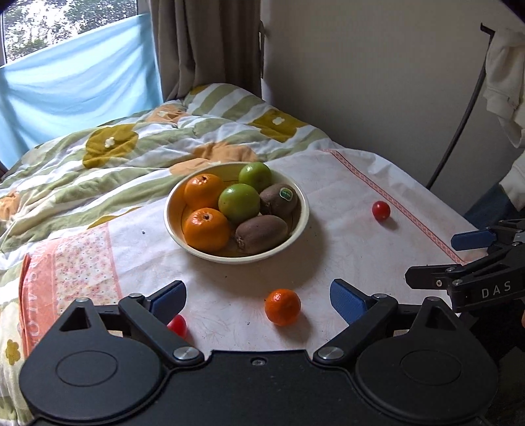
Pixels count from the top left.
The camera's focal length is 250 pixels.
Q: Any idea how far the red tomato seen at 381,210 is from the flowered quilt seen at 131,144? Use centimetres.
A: 83.3
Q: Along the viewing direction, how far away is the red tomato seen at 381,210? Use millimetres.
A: 354
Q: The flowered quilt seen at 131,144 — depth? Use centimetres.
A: 77.5
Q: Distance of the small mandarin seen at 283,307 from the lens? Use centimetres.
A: 23.5
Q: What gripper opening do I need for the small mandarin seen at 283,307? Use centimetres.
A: 3.9
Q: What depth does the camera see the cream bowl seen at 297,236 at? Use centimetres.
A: 29.2
